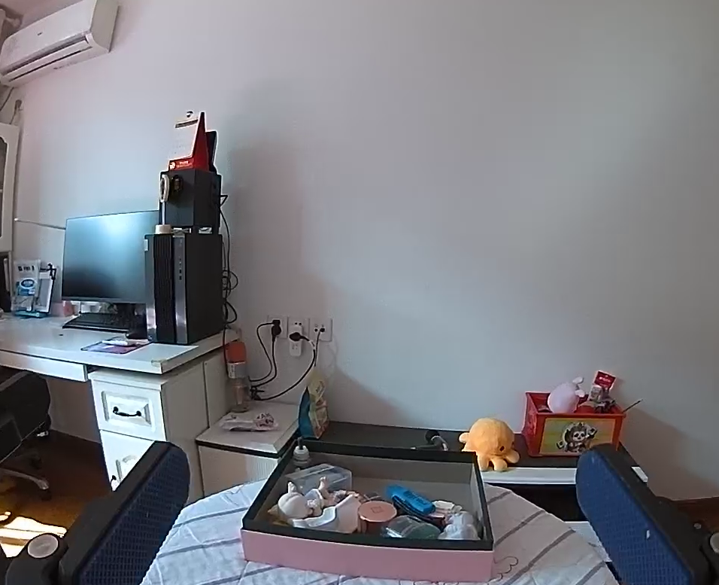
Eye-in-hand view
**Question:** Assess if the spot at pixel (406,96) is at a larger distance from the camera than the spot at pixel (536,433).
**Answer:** yes

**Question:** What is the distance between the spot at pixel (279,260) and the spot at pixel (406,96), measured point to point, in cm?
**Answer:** 77 cm

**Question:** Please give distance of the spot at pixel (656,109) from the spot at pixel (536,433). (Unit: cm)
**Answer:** 132 cm

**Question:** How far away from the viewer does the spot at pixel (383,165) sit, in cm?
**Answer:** 164 cm

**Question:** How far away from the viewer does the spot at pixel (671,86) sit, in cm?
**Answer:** 141 cm

